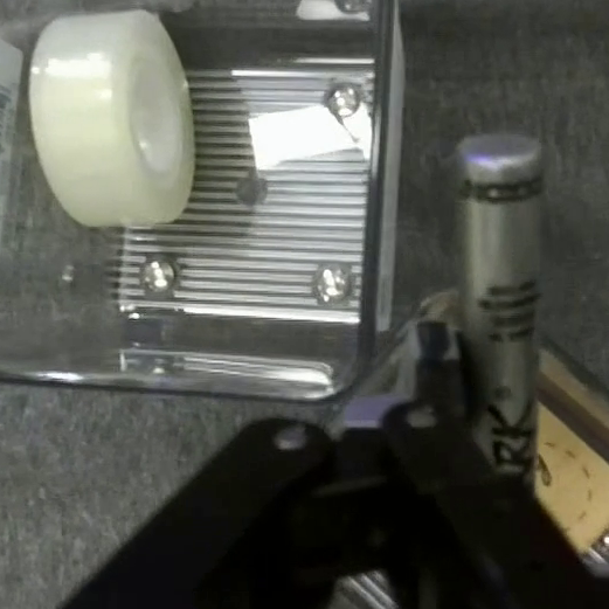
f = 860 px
Tell me if the tape roll at (113, 119) would slide into a 0.054 m opening without touching the sides.
1) No
2) Yes
Answer:
2
I need to know which of the tape roll at (113, 119) and the grey-white marker at (503, 248) is farther from the camera.
1) the grey-white marker
2) the tape roll
Answer:
2
